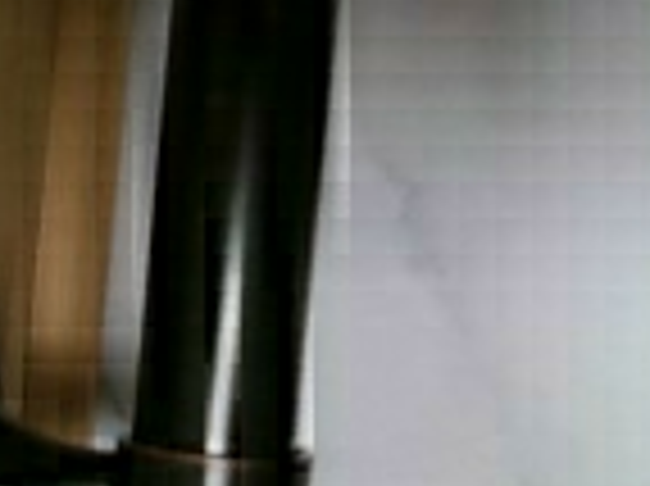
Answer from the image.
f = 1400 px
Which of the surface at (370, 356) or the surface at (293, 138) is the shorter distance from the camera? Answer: Pretty sure it's the surface at (293, 138).
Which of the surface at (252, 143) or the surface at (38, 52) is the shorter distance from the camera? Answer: Pretty sure it's the surface at (252, 143).
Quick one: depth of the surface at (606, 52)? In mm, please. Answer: 252mm, roughly.
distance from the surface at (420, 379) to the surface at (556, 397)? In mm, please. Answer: About 24mm.
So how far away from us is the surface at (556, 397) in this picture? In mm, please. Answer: I'd say 253mm.
